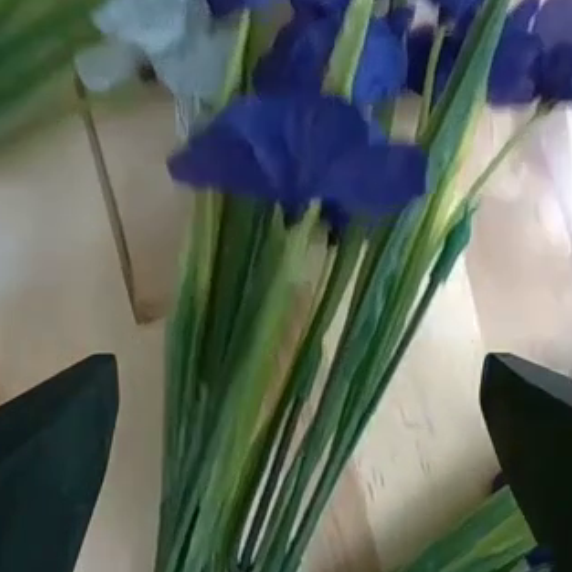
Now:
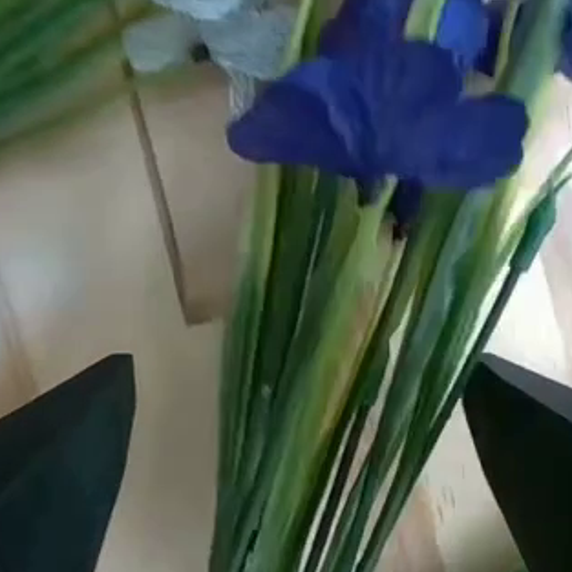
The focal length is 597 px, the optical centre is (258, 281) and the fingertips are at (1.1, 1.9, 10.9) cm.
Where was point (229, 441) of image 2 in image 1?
[172, 435]
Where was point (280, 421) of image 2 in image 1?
[218, 415]
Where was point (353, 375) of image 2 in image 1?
[292, 366]
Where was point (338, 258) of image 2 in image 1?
[268, 269]
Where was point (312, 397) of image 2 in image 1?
[247, 393]
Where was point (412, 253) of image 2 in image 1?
[344, 256]
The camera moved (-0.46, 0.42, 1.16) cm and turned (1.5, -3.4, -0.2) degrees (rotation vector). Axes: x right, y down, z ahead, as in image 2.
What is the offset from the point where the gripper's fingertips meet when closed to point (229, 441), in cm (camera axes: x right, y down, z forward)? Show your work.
Same point in image 1: (172, 435)
Lens distortion: small
With the camera's turn undone = (172, 435) rotated by (-1.5, 3.4, 0.2) degrees = (207, 450)
Disparity in x = 207 - 229 = -22 px
Pixels from centre = 207 - 258 = -51 px
Depth = (focal length * move right - pixels from centre * move ahead) / disparity = (597 * (-0.46) - (-51) * 1.16) / (-22) = (-274.62 - (-59.16)) / (-22) = -215.46 / (-22) = 9.8 cm
Right of the camera = (x - centre x) * depth / focal length = (229 - 258) * 9.8 / 597 = -0.5 cm
Down from the camera = (y - centre y) * depth / focal length = (441 - 281) * 9.8 / 597 = 2.6 cm
Offset = (right, down, depth) - fingertips = (-0.5, 2.6, 9.8) - (1.1, 1.9, 10.9) = (-1.6, 0.7, -1.1) cm
Between the fingers? yes
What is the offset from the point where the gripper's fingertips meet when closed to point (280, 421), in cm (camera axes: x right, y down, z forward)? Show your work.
Same point in image 1: (218, 415)
Lens distortion: small
With the camera's turn undone = (218, 415) rotated by (-1.5, 3.4, 0.2) degrees = (253, 431)
Disparity in x = 253 - 280 = -27 px
Pixels from centre = 253 - 258 = -5 px
Depth = (focal length * move right - pixels from centre * move ahead) / disparity = (597 * (-0.46) - (-5) * 1.16) / (-27) = (-274.62 - (-5.8)) / (-27) = -268.82 / (-27) = 10.0 cm
Right of the camera = (x - centre x) * depth / focal length = (280 - 258) * 10.0 / 597 = 0.4 cm
Down from the camera = (y - centre y) * depth / focal length = (421 - 281) * 10.0 / 597 = 2.3 cm
Offset = (right, down, depth) - fingertips = (0.4, 2.3, 10.0) - (1.1, 1.9, 10.9) = (-0.7, 0.4, -0.9) cm
Between the fingers? yes
